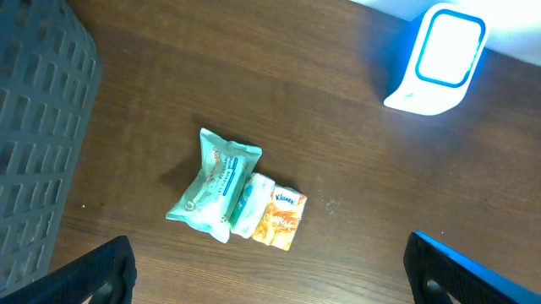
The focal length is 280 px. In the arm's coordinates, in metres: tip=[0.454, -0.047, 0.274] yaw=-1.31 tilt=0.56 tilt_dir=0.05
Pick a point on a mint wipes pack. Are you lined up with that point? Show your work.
Mint wipes pack: pixel (204, 208)
Going straight down, the gripper lands at: (244, 198)
Offset right in the picture ~ -0.047 m
Offset up in the picture ~ -0.010 m
Picture right, in the arm's axes = (cos(yaw), sin(yaw)) = (cos(-1.31), sin(-1.31)) = (0.258, -0.966)
Picture up, in the arm's axes = (-sin(yaw), cos(yaw)) = (0.966, 0.258)
Move = offset right * picture right + offset up * picture up = -0.047 * (0.258, -0.966) + (-0.010) * (0.966, 0.258) = (-0.022, 0.043) m
New position = tip + move = (0.454, -0.047) + (-0.022, 0.043) = (0.432, -0.004) m
Distance to move = sqrt((-0.022)**2 + 0.043**2) = 0.048 m
Lined up (within 0.02 m)? 0.048 >= 0.02, so no
